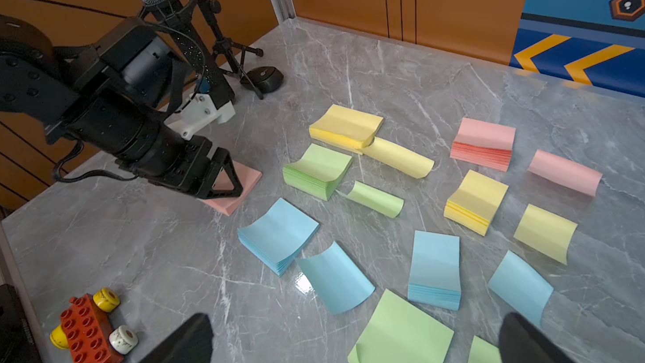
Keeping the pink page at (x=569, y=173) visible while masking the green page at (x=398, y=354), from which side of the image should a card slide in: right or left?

left

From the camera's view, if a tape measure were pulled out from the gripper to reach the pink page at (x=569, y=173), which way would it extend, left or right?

right

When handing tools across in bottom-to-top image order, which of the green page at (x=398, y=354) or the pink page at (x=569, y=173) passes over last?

the pink page

